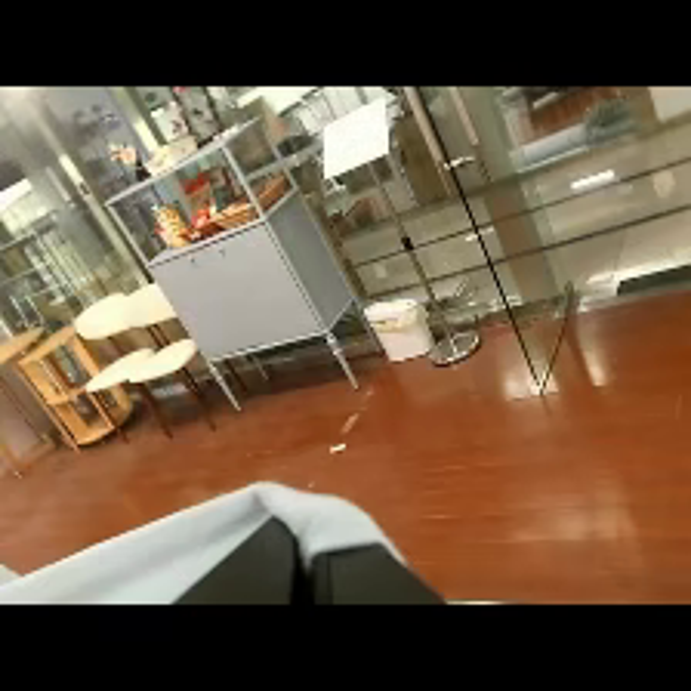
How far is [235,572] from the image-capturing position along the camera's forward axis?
0.468 ft

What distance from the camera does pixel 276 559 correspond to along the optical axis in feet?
0.51

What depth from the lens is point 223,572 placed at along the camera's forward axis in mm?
143

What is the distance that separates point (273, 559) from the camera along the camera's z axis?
153 millimetres

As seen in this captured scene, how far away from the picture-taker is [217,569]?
146 millimetres
